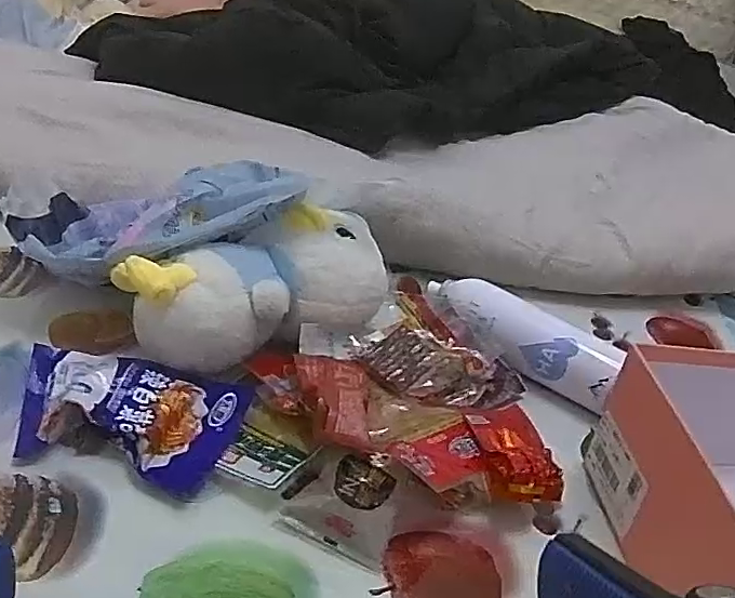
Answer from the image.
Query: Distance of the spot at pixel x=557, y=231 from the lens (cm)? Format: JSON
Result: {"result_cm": 85.0}
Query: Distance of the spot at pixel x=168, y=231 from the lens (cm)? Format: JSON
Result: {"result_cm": 62.5}
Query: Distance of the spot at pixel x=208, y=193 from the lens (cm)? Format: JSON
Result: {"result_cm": 65.0}
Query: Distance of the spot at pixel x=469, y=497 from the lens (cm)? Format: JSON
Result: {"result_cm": 58.1}
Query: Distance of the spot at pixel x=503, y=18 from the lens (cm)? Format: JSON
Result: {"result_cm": 121.2}
